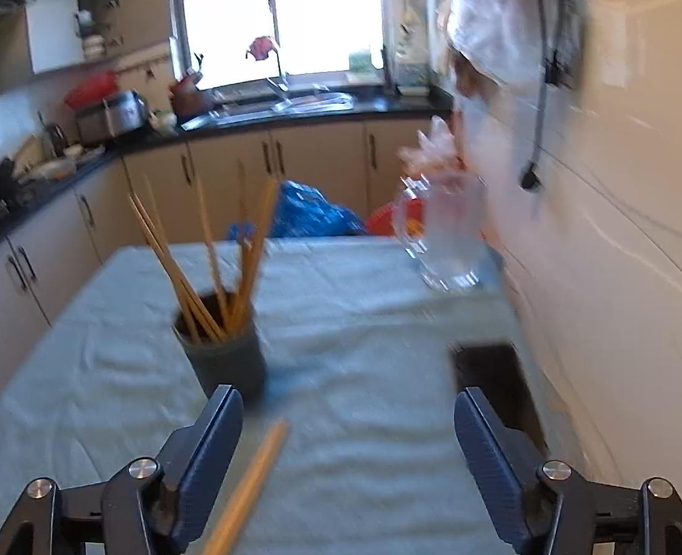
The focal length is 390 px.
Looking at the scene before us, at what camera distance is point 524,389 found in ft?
1.150

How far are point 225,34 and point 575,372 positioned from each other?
2140mm

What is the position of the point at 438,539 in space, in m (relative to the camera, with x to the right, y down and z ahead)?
(0.077, 0.206, 0.246)

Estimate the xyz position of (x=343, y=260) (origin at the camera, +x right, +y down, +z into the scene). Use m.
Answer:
(0.004, -0.026, 0.601)

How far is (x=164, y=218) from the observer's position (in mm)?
1651

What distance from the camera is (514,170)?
0.745m

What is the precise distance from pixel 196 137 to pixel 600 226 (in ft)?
4.830

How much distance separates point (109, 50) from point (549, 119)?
7.369 feet

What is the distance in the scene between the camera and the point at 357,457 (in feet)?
1.053

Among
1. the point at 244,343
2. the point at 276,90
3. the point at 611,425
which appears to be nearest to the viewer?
the point at 244,343

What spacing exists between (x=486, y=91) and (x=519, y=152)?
0.276 metres

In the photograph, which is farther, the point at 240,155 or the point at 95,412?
the point at 240,155

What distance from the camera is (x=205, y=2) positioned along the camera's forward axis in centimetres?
160.8

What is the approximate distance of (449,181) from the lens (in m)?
0.494

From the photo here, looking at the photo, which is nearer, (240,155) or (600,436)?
(600,436)

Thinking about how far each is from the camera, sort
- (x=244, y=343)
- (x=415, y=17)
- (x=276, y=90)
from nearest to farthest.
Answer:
(x=244, y=343) < (x=415, y=17) < (x=276, y=90)

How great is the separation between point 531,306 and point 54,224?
4.843 ft

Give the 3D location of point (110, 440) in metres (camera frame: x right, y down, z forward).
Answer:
(-0.251, 0.173, 0.335)

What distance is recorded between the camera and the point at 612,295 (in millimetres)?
404

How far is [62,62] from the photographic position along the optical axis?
1.216 metres

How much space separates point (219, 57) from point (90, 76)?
2.690 feet

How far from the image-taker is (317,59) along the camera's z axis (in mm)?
1768

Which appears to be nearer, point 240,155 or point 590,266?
point 590,266
